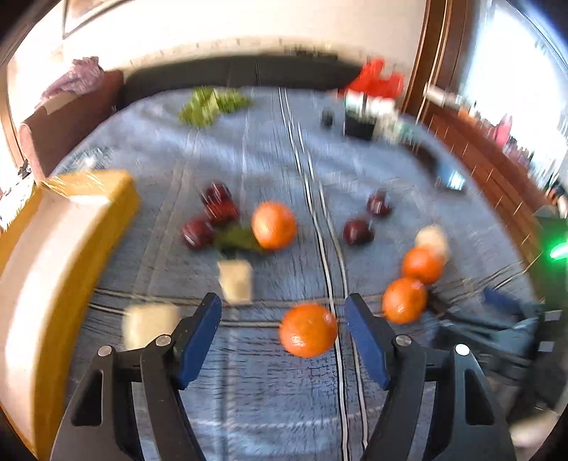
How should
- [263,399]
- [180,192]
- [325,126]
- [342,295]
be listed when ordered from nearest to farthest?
[263,399], [342,295], [180,192], [325,126]

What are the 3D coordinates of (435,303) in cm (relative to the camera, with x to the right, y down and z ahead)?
(11.9, 5.1, 13.4)

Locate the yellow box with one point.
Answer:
(89, 220)

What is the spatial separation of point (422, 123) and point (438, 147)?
993 mm

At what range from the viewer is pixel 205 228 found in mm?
169

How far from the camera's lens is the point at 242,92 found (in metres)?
0.490

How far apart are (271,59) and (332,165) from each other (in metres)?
1.280

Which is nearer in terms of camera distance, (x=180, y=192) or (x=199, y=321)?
(x=199, y=321)

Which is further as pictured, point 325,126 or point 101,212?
point 325,126

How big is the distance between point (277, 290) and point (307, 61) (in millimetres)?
1469

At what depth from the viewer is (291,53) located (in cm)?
108.5

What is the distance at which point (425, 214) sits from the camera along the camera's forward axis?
231 millimetres

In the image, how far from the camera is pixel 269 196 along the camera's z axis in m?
0.223

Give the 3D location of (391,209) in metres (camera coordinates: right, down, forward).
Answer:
(0.116, -0.031, 0.213)

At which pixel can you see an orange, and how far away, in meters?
[308,330], 0.117 meters

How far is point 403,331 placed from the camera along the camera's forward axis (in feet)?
0.465

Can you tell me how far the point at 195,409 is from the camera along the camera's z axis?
0.317 feet

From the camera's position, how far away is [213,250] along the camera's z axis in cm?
17.7

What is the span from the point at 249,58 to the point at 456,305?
151.9 centimetres
